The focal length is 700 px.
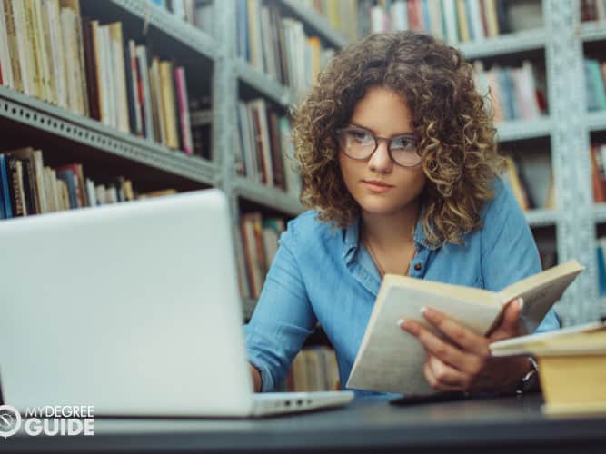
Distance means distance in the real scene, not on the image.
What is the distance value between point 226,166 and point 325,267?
88cm

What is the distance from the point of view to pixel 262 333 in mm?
1231

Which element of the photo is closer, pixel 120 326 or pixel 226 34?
pixel 120 326

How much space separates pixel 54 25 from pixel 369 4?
2.03 m

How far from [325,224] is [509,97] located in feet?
5.68

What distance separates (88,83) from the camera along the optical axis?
1596mm

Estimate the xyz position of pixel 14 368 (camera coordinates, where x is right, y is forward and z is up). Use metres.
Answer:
(-0.30, 0.74, -0.15)

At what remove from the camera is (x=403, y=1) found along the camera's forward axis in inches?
119

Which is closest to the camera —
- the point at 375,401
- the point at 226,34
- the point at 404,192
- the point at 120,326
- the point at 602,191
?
the point at 120,326

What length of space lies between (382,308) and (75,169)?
1.00 m

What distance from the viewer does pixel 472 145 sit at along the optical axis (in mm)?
1291

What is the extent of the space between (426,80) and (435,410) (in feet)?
2.38

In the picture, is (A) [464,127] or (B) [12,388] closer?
(B) [12,388]

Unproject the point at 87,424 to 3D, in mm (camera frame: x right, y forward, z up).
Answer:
(-195, 641, -179)

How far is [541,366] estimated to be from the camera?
0.63 metres

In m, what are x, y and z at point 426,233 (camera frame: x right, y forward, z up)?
(0.23, 1.28, -0.01)

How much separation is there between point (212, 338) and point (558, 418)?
0.96 ft

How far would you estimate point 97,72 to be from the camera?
1.62 meters

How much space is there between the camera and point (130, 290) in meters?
0.65

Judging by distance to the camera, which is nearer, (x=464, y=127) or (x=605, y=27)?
(x=464, y=127)

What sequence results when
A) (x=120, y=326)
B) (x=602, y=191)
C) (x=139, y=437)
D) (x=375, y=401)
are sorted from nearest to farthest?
(x=139, y=437)
(x=120, y=326)
(x=375, y=401)
(x=602, y=191)

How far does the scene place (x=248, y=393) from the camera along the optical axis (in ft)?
2.04

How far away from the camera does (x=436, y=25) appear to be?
9.60 ft
